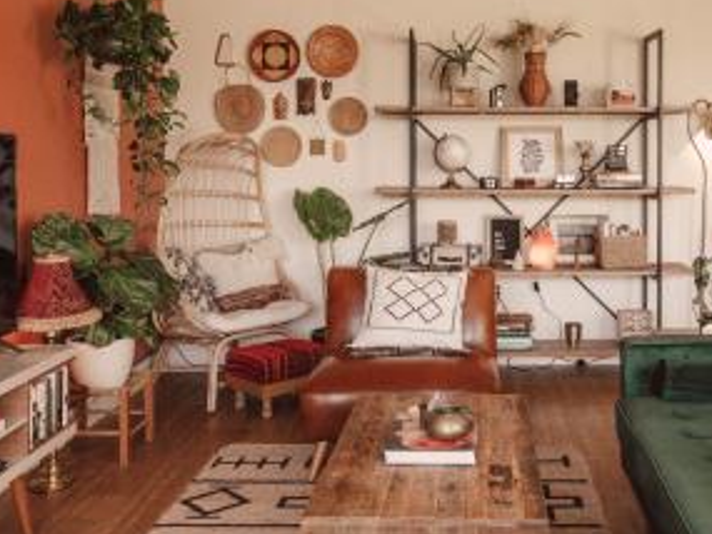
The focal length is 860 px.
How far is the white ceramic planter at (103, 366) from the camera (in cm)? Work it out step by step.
Edge pixels: (70, 366), (134, 366)
Real size: about 26.8 cm
Size in pixels = 134 - 70 = 64 px
Distance from the camera = focal length * real size / size in pixels = 860 * 26.8 / 64 = 360.1 cm
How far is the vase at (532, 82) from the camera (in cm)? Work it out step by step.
Edge pixels: (534, 47), (534, 109)
Real size: about 36.0 cm
Size in pixels = 109 - 47 = 62 px
Distance from the camera = focal length * real size / size in pixels = 860 * 36.0 / 62 = 499.4 cm
